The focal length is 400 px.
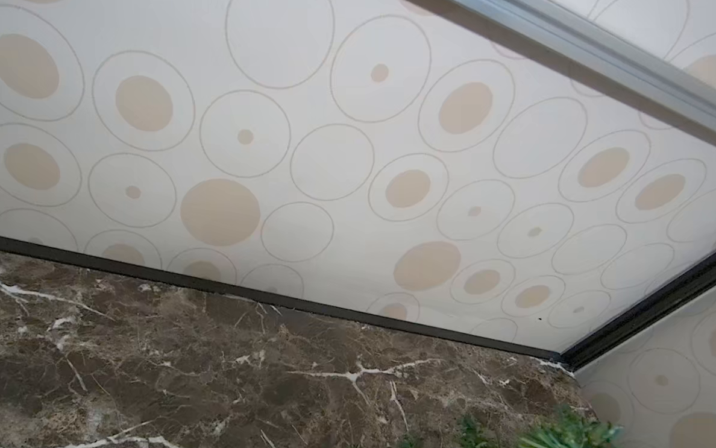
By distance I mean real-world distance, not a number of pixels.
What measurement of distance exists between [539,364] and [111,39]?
82.5cm

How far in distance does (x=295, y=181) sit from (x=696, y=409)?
73.4 cm

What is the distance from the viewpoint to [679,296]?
30.92 inches

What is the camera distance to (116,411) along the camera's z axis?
1.209ft

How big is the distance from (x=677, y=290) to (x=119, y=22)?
90.9cm

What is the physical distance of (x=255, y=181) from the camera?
50.2 cm

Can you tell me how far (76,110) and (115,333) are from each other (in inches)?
9.28

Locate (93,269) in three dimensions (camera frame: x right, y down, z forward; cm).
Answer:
(-35.0, 5.5, 47.9)

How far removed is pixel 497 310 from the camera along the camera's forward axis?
78.0 cm

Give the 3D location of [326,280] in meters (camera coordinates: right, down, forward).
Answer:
(-0.053, 0.087, 0.641)

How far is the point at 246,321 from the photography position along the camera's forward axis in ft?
1.756

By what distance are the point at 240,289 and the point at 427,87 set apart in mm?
357

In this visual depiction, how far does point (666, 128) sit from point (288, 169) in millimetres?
455

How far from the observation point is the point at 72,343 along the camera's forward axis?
1.285 feet

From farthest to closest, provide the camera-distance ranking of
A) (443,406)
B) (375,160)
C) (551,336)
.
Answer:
(551,336)
(443,406)
(375,160)

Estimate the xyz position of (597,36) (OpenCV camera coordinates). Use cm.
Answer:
(21.1, -15.6, 43.8)

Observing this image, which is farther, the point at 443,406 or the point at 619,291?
the point at 619,291

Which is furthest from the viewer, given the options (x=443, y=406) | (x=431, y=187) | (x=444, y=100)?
(x=443, y=406)

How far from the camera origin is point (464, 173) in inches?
22.25

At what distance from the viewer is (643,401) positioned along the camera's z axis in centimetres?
79.5

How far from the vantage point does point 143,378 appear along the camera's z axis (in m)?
0.408

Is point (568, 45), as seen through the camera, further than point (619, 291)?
No

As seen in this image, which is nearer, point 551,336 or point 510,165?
point 510,165
